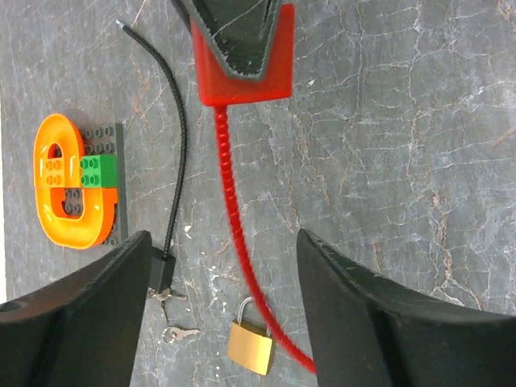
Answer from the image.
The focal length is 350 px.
**Question:** L/R offset to the small metal key at (178, 334) from the tips?
**Answer:** Roughly 44 mm left.

**Question:** Would the gripper have to move left or right to meet the brass padlock?
**Answer:** It's right for the brass padlock.

**Question:** How far ahead of the fingertips is the small metal key at (178, 334), measured along the gripper's pointing direction?
**Answer:** About 26 mm.

